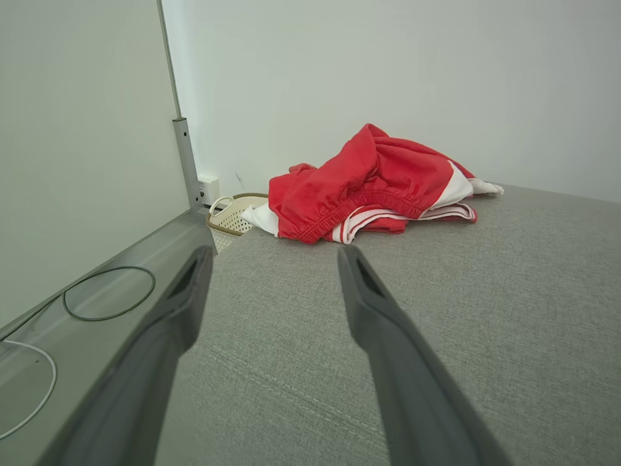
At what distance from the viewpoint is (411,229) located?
379 millimetres

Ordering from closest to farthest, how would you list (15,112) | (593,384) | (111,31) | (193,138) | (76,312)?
(593,384) < (15,112) < (111,31) < (76,312) < (193,138)

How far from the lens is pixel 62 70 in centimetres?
57.0

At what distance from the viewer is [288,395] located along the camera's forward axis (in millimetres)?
236

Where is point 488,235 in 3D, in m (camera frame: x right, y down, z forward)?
(0.188, 0.003, 0.364)

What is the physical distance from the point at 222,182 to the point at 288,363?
82.2 cm

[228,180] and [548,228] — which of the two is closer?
[548,228]

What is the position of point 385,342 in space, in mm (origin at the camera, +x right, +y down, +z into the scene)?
(17, 25, 76)

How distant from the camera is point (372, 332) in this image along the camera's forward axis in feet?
0.271

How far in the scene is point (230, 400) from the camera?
0.235 metres

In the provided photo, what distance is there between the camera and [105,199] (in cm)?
72.5

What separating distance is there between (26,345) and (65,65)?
0.602m

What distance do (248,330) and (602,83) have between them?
26.74 inches

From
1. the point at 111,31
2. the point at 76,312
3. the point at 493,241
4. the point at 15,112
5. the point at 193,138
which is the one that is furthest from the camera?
the point at 193,138

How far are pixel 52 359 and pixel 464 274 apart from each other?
76.2 cm

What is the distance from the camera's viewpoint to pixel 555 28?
54.1 cm

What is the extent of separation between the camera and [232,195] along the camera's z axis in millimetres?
996

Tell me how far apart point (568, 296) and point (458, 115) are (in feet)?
1.536

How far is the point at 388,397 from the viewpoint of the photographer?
72 mm

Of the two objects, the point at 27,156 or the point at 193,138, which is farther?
the point at 193,138

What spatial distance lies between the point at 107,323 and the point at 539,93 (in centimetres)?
99.3

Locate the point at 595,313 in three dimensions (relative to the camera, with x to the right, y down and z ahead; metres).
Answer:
(0.224, 0.064, 0.274)

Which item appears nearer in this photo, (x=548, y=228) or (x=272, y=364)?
(x=272, y=364)
